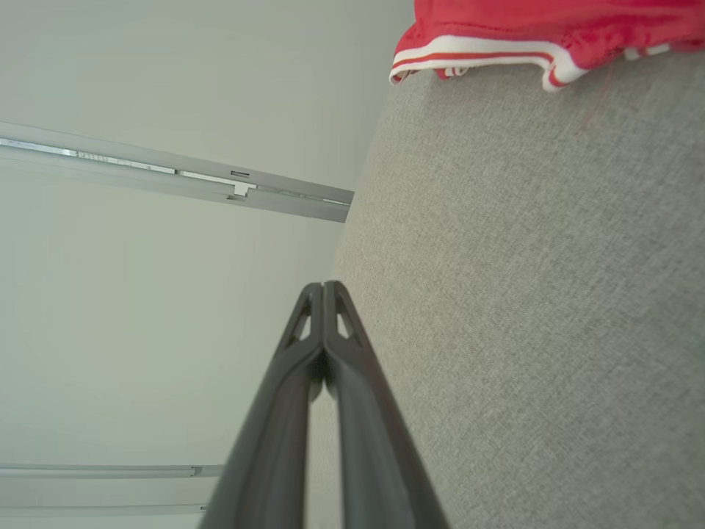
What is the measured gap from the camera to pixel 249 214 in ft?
2.238

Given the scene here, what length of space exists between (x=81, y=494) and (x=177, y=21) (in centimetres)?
135.2

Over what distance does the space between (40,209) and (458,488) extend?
750 mm

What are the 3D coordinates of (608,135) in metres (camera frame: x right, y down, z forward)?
(0.102, -0.051, 0.153)

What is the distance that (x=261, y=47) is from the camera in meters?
0.548

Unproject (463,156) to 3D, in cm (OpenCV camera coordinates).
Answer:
(6.7, -6.7, 23.1)

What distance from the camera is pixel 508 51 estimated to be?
0.172 m

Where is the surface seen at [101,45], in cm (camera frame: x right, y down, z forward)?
(-37.3, -32.9, 48.8)

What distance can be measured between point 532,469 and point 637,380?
63mm

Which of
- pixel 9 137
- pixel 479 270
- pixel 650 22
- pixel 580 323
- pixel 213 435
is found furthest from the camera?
pixel 213 435

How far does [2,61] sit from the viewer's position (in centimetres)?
45.9

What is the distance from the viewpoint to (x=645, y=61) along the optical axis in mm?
143

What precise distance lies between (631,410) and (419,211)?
165 mm

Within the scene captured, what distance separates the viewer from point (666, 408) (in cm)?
12.6

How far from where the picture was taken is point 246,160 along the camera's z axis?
24.91 inches

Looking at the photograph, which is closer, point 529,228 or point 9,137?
point 529,228

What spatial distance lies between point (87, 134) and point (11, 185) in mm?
169

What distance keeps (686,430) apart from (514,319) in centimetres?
7.2

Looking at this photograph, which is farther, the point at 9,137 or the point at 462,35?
the point at 9,137

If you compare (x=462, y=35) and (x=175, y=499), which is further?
(x=175, y=499)

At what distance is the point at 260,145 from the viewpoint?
2.058 ft

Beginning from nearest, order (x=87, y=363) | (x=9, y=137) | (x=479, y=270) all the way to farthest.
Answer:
(x=479, y=270) → (x=9, y=137) → (x=87, y=363)

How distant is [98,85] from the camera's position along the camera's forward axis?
511 millimetres
